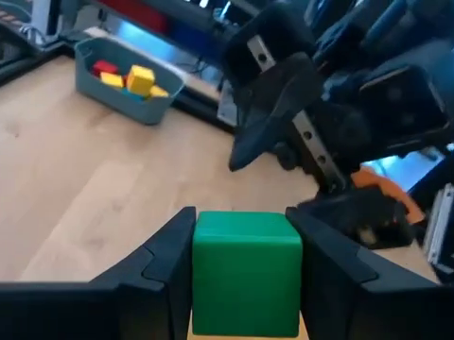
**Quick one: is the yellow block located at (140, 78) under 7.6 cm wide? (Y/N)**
Y

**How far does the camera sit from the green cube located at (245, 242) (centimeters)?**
around 8.0 cm

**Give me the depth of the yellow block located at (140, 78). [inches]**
around 17.4 in

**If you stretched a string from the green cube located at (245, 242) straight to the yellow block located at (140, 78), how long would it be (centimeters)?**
around 40.8 cm

